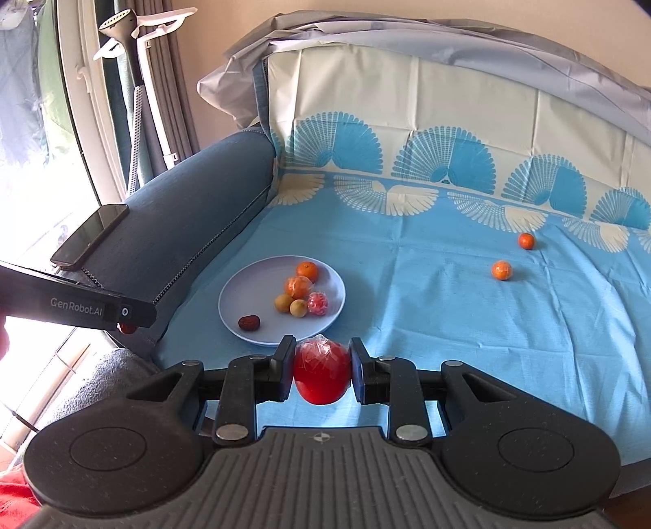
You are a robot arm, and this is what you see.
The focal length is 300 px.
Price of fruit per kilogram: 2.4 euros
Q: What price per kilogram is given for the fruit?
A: 2.4 euros
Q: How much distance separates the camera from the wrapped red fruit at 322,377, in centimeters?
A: 11.6 centimetres.
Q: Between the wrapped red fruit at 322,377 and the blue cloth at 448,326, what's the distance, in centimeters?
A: 36.5 centimetres.
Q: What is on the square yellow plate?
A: The plate is round and pale, holding small fruits.
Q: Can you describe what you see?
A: A black gripper holds a shiny red item in clear wrapping in front of a sofa draped with a blue and cream shell-patterned cover, where a plate of small fruits, two loose orange fruits and a phone on the armrest can be seen.
